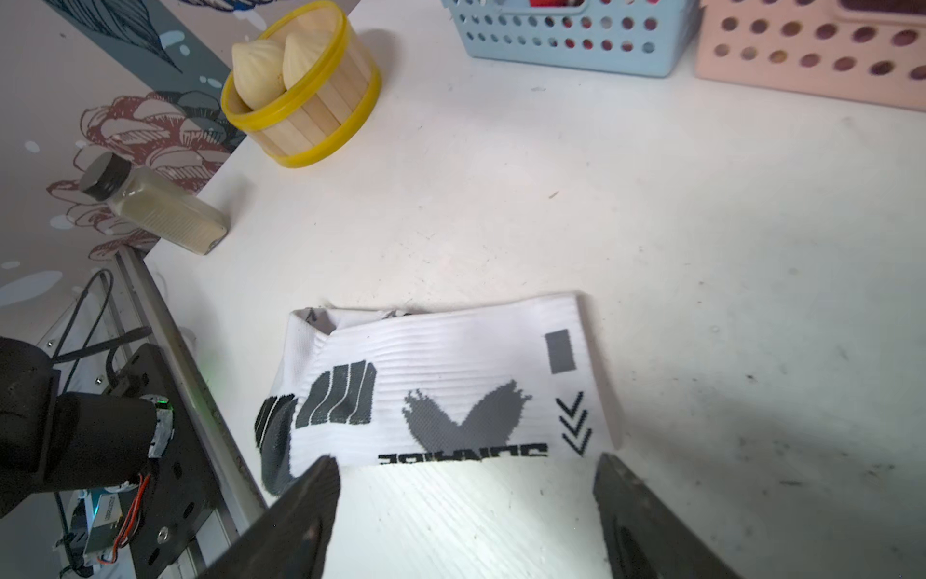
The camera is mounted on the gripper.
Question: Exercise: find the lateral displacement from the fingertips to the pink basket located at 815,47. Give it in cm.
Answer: 19.0 right

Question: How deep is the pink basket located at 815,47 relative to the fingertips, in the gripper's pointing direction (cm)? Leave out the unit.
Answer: 15.1

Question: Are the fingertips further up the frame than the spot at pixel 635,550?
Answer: yes

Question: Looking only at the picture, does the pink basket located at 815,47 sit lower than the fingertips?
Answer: no

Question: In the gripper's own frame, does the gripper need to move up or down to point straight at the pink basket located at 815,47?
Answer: up

